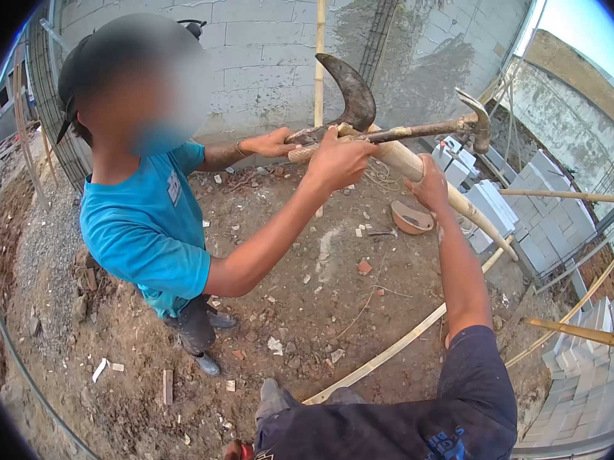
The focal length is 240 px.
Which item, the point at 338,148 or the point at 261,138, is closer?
the point at 338,148

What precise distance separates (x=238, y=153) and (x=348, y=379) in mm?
1302

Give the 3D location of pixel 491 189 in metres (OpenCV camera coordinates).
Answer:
(1.987, -0.456, 1.939)

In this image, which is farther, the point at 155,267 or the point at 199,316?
the point at 199,316

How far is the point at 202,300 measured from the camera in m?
0.728

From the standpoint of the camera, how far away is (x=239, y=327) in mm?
1315

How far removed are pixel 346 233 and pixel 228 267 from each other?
152.7 cm

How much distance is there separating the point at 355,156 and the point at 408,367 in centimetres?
151.7

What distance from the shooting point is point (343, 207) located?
197.0 cm

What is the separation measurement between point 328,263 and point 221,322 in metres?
0.842

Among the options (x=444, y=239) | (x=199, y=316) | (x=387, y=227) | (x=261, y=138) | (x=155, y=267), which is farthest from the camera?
(x=387, y=227)

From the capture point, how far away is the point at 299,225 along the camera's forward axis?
357 mm

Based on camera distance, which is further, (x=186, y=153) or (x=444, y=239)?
(x=186, y=153)

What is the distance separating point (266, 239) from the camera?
0.349 meters

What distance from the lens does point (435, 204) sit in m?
0.461

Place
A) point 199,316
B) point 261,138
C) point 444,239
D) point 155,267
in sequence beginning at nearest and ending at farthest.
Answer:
1. point 155,267
2. point 444,239
3. point 261,138
4. point 199,316

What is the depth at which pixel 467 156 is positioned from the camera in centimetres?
208.1

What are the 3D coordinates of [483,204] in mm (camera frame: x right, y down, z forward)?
(1800, -275, 1901)

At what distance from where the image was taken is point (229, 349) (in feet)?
4.115

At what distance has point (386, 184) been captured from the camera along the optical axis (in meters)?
2.277

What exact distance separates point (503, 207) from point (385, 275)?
1.607m

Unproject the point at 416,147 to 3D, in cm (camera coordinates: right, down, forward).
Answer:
(141.4, -108.8, 272.0)

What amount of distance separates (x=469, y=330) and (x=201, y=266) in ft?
1.418
